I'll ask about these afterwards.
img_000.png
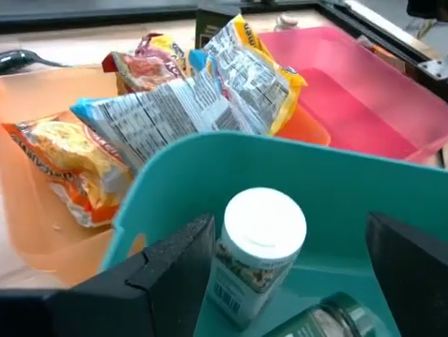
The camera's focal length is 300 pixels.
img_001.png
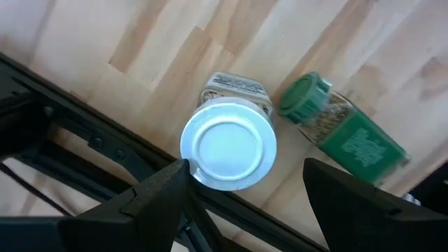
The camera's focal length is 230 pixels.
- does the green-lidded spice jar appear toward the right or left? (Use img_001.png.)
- right
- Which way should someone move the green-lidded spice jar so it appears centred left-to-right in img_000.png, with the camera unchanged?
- left
